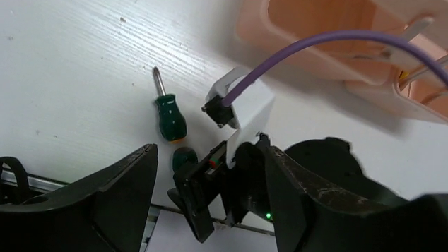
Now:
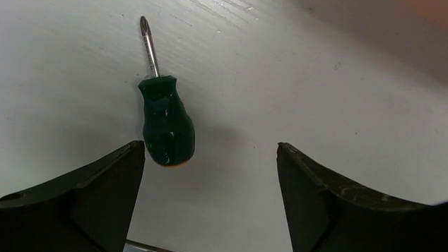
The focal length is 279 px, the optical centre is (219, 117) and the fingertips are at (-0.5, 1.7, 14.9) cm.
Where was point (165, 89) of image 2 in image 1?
[169, 100]
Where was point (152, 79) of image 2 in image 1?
[162, 96]
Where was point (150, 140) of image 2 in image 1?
[163, 127]
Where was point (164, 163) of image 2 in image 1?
[172, 139]
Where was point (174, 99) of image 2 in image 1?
[174, 104]
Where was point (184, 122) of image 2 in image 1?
[180, 116]
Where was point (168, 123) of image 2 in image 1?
[172, 116]
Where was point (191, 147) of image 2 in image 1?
[184, 130]
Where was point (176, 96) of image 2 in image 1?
[175, 103]
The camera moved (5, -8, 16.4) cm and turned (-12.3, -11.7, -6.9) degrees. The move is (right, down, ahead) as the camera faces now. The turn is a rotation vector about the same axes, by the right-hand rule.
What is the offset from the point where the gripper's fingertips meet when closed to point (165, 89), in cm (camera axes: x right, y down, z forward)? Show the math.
In image 1: (169, 100)
Lens distortion: small
With the camera's turn undone = (169, 100) rotated by (12.3, 11.7, 6.9) degrees = (232, 36)
Shift in x = 232 - 165 = 67 px
Pixels from centre = 232 - 219 = 13 px
Depth = (focal length × move right - pixels from centre × move ahead) / shift = (279 × 5 - 13 × 16.4) / 67 = (1395 - 213.2) / 67 = 1181.8 / 67 = 17.6 cm
Right of the camera = (x - centre x) × depth / focal length = (165 - 219) × 17.6 / 279 = -3.4 cm
Down from the camera = (y - centre y) × depth / focal length = (89 - 117) × 17.6 / 279 = -1.8 cm
Offset = (right, down, depth) - fingertips = (-3.4, -1.8, 17.6) - (-0.5, 1.7, 14.9) = (-2.9, -3.5, 2.7) cm
Between the fingers? no
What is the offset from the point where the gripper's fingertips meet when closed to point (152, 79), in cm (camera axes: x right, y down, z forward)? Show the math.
In image 1: (162, 96)
Lens distortion: small
With the camera's turn undone = (162, 96) rotated by (12.3, 11.7, 6.9) degrees = (225, 31)
Shift in x = 225 - 152 = 73 px
Pixels from centre = 225 - 219 = 6 px
Depth = (focal length × move right - pixels from centre × move ahead) / shift = (279 × 5 - 6 × 16.4) / 73 = (1395 - 98.4) / 73 = 1296.6 / 73 = 17.8 cm
Right of the camera = (x - centre x) × depth / focal length = (152 - 219) × 17.8 / 279 = -4.3 cm
Down from the camera = (y - centre y) × depth / focal length = (79 - 117) × 17.8 / 279 = -2.4 cm
Offset = (right, down, depth) - fingertips = (-4.3, -2.4, 17.8) - (-0.5, 1.7, 14.9) = (-3.8, -4.1, 2.9) cm
Between the fingers? no
